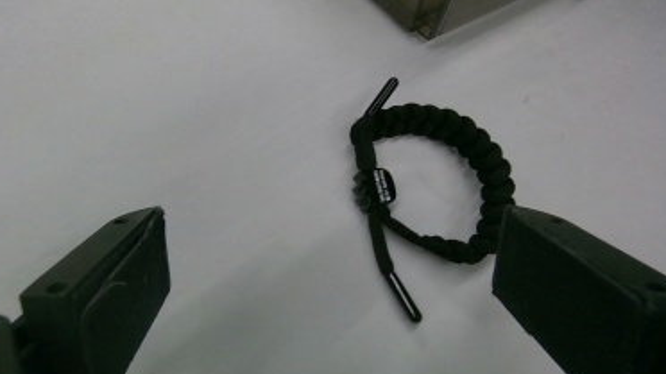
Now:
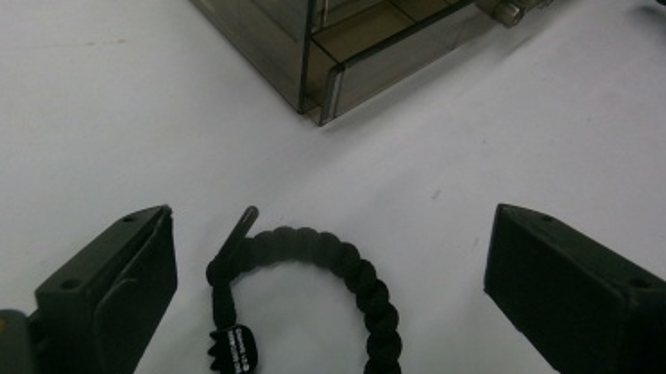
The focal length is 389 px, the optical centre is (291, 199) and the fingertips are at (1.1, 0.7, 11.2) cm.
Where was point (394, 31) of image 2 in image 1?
out of view
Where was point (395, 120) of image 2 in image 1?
[489, 42]
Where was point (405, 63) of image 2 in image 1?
out of view
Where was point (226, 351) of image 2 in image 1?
[372, 185]
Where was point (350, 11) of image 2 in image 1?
out of view
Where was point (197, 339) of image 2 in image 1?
[342, 183]
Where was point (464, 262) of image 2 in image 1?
[553, 148]
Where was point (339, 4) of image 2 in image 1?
out of view
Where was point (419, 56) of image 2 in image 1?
out of view
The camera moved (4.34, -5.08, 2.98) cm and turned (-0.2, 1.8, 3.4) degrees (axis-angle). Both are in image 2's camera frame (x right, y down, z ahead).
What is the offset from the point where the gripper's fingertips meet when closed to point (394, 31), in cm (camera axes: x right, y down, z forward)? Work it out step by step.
Same point in image 1: out of view, so can't triangulate
Depth by eye ≈ 15.4 cm
Right of the camera = (x − centre x) × depth ÷ focal length = (394 − 291) × 15.4 ÷ 389 = 4.1 cm
Down from the camera = (y − centre y) × depth ÷ focal length = (31 − 199) × 15.4 ÷ 389 = -6.7 cm
Offset = (right, down, depth) − fingertips = (4.1, -6.7, 15.4) − (1.1, 0.7, 11.2) = (3.0, -7.4, 4.2) cm
Between the fingers? no
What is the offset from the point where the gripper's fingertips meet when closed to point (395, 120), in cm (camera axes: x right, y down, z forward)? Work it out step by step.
Same point in image 1: (489, 42)
Lens distortion: small
Without the rotation = (489, 42) rotated by (0.2, -1.8, -3.4) degrees = (465, 32)
Disparity in y = 32 − 120 = -88 px
Pixels from centre = 32 − 199 = -167 px
Depth = (focal length × move down − pixels from centre × move ahead) ÷ disparity = (389 × (-5.08) − (-167) × 2.98) ÷ (-88) = (-1976.12 − (-497.66)) ÷ (-88) = -1478.46 ÷ (-88) = 16.8 cm
Right of the camera = (x − centre x) × depth ÷ focal length = (395 − 291) × 16.8 ÷ 389 = 4.5 cm
Down from the camera = (y − centre y) × depth ÷ focal length = (120 − 199) × 16.8 ÷ 389 = -3.4 cm
Offset = (right, down, depth) − fingertips = (4.5, -3.4, 16.8) − (1.1, 0.7, 11.2) = (3.4, -4.1, 5.6) cm
Between the fingers? no
